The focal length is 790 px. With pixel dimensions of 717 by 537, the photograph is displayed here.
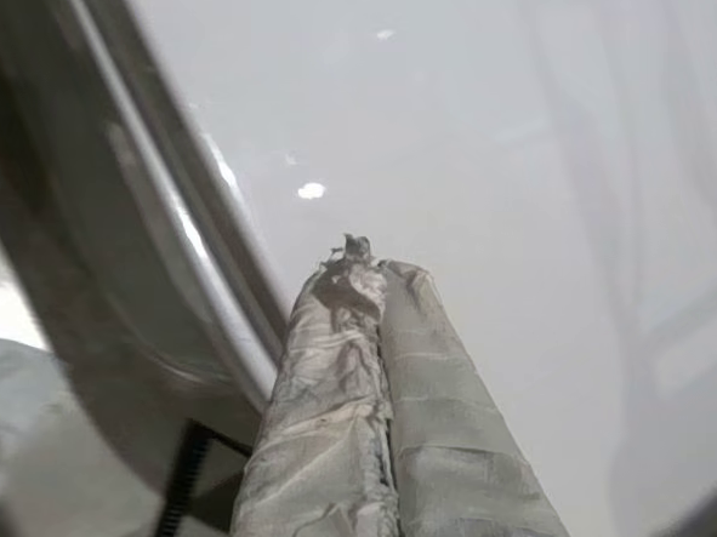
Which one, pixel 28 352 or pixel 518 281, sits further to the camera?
pixel 28 352

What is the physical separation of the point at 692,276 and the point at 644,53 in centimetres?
12.4

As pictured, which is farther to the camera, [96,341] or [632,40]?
[96,341]

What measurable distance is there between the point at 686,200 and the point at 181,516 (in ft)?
1.767

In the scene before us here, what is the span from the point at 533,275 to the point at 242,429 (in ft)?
1.535

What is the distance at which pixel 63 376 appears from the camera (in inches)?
28.76

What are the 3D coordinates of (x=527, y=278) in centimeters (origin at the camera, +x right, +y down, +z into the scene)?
(8.2, 0.6, 39.8)

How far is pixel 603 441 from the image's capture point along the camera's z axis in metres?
0.410

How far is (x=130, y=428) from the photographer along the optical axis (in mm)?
752

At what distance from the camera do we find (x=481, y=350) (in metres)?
0.383

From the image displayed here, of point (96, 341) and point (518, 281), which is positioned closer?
point (518, 281)

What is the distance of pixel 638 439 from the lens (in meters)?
0.419

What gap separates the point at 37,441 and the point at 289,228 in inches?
19.34

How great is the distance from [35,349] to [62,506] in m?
0.150

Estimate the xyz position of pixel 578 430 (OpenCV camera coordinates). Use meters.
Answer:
(0.110, 0.084, 0.405)

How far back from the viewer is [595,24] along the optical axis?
0.433m

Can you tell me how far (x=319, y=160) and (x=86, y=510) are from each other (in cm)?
51.6

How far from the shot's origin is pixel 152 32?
0.325 metres

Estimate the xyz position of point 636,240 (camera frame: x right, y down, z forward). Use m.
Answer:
(0.146, -0.014, 0.434)

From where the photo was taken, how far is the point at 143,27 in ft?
1.064

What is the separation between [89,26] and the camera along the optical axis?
340 mm
